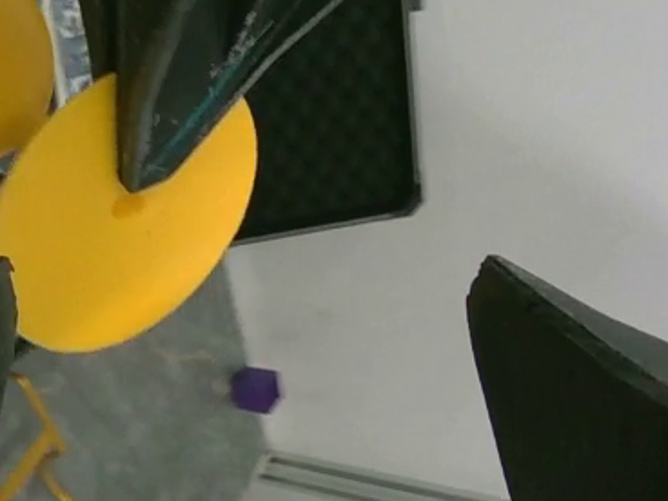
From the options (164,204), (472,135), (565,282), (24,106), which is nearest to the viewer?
(164,204)

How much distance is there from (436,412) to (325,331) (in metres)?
0.139

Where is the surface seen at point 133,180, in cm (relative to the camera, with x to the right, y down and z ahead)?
(-4.4, -1.5, 16.9)

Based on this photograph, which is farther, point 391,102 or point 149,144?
point 391,102

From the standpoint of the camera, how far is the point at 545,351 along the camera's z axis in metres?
0.116

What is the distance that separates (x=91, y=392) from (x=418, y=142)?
1.055 feet

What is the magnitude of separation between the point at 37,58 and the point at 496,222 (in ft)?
1.702

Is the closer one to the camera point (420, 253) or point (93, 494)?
point (93, 494)

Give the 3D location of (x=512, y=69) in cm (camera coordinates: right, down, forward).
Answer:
(13.9, -14.3, 62.5)

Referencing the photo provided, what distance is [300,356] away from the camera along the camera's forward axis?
855 mm

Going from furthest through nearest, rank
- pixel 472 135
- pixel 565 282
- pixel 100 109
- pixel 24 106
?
pixel 565 282 > pixel 472 135 > pixel 24 106 > pixel 100 109

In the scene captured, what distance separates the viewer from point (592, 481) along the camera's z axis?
0.102 metres

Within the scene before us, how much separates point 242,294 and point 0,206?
2.210ft

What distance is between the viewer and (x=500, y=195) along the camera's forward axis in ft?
2.240

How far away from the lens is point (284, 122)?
599 mm

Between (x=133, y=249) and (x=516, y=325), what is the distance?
0.313 ft

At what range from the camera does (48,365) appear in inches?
22.04

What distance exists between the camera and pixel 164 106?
0.156 metres

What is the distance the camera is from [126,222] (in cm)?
17.8

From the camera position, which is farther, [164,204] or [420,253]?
[420,253]

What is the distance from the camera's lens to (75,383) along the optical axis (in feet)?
1.927

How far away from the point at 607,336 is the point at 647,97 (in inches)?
21.71

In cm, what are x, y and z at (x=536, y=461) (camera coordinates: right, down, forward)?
(2.9, 3.1, 12.1)
